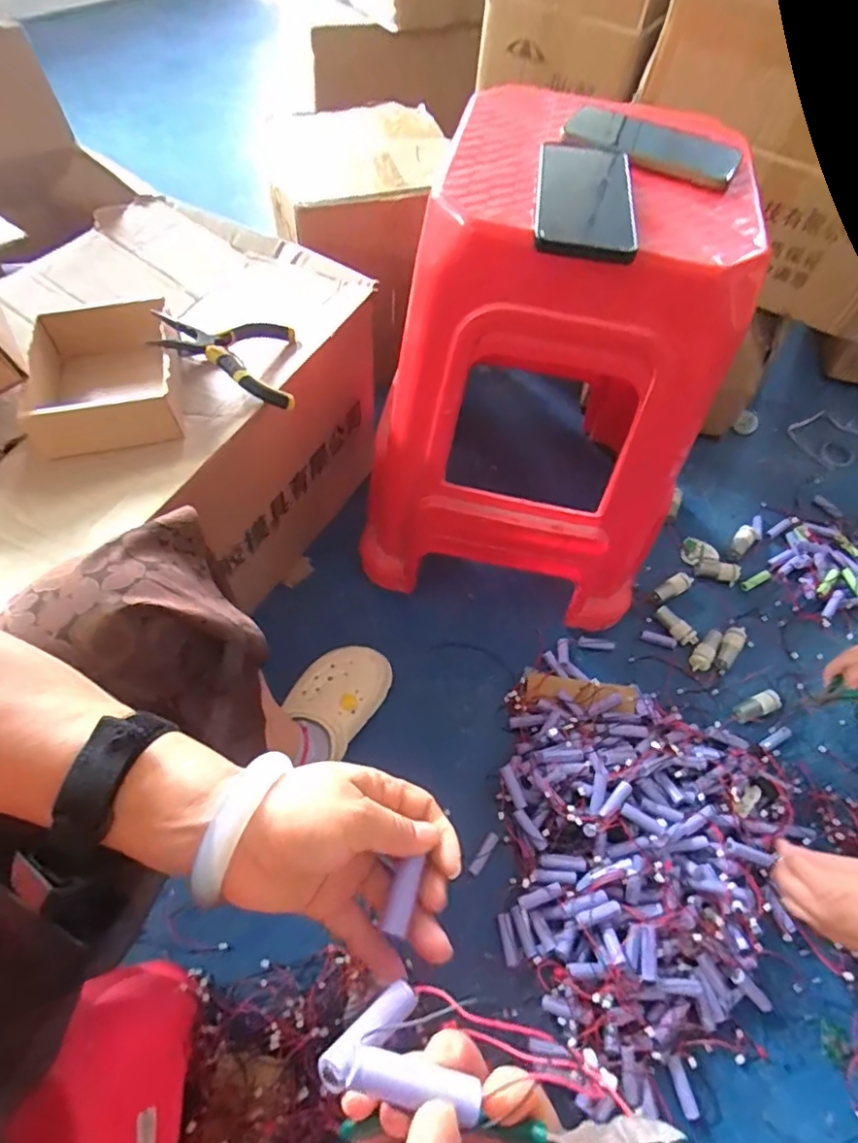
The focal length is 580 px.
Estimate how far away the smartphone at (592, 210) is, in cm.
48.4
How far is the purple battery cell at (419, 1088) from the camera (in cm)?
21.4
